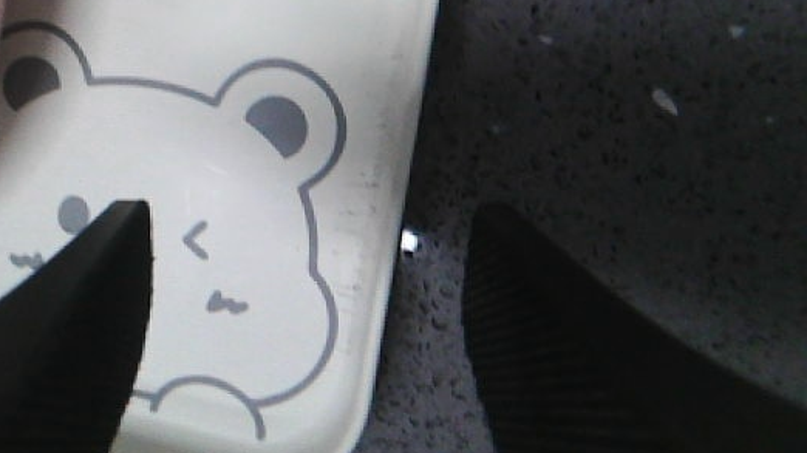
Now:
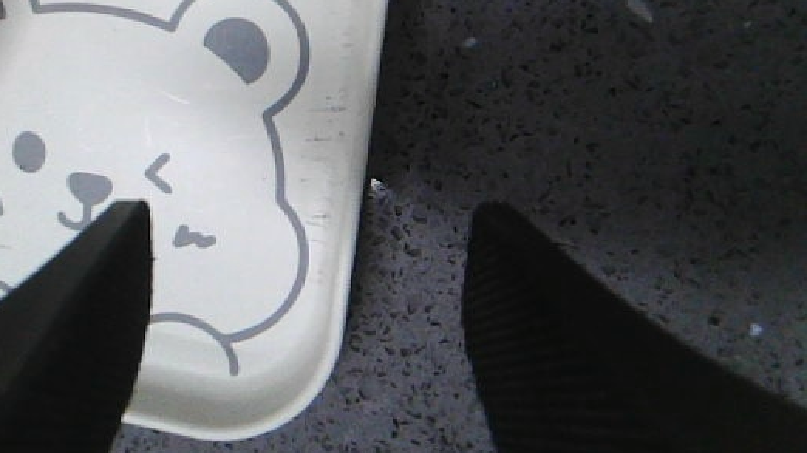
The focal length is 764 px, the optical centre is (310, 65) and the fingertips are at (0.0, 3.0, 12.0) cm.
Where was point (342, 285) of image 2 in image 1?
[371, 354]
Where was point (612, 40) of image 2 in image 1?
[638, 131]
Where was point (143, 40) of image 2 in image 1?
[187, 114]
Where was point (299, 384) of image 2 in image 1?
[325, 450]
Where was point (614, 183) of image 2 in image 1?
[639, 266]
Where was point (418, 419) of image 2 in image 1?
out of view
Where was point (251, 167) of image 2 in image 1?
[285, 237]
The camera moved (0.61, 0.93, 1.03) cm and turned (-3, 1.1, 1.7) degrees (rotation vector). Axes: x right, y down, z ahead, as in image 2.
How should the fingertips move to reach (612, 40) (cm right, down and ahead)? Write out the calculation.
Match in image 1: (638, 131)
Lens distortion: small
Corrected for the turn = (638, 131) rotated by (3, -1.1, -1.7) degrees = (621, 81)
Parallax in y = 81 - 40 = 41 px
Pixels from centre = 81 - 65 = 16 px
Depth = (focal length * move down - pixels from centre * move ahead) / parallax = (764 * 0.93 - 16 * 1.03) / 41 = (710.52 - 16.48) / 41 = 694.04 / 41 = 16.9 cm
Right of the camera = (x - centre x) * depth / focal length = (612 - 310) * 16.9 / 764 = 6.7 cm
Down from the camera = (y - centre y) * depth / focal length = (40 - 65) * 16.9 / 764 = -0.6 cm
Offset = (right, down, depth) - fingertips = (6.7, -0.6, 16.9) - (0.0, 3.0, 12.0) = (6.7, -3.6, 4.9) cm
Between the fingers? no
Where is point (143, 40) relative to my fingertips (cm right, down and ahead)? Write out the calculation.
Match in image 1: (187, 114)
Lens distortion: small
Corrected for the turn = (187, 114) rotated by (3, -1.1, -1.7) degrees = (173, 78)
Parallax in y = 78 - 40 = 38 px
Pixels from centre = 78 - 65 = 13 px
Depth = (focal length * move down - pixels from centre * move ahead) / parallax = (764 * 0.93 - 13 * 1.03) / 38 = (710.52 - 13.39) / 38 = 697.13 / 38 = 18.3 cm
Right of the camera = (x - centre x) * depth / focal length = (143 - 310) * 18.3 / 764 = -4.0 cm
Down from the camera = (y - centre y) * depth / focal length = (40 - 65) * 18.3 / 764 = -0.6 cm
Offset = (right, down, depth) - fingertips = (-4.0, -0.6, 18.3) - (0.0, 3.0, 12.0) = (-4.0, -3.6, 6.3) cm
Between the fingers? no
